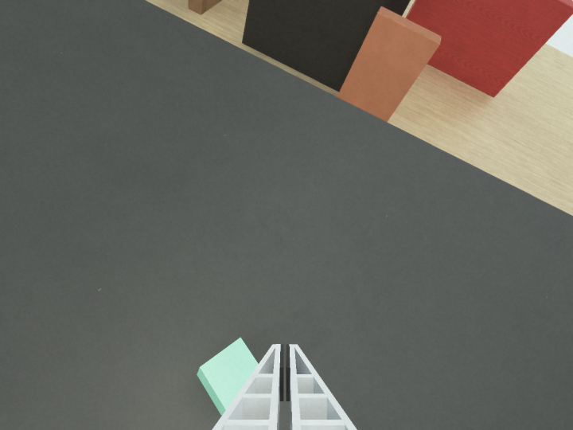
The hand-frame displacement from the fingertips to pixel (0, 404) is 7 inches left, 2 inches down and 3 inches forward.
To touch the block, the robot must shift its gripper 2 inches left, 2 inches down and 3 inches forward.
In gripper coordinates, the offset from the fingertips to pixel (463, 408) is 6 inches right, 5 inches down and 6 inches forward.
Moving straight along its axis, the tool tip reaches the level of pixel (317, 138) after 12 inches.
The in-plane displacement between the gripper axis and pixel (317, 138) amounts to 2 inches right and 6 inches up.
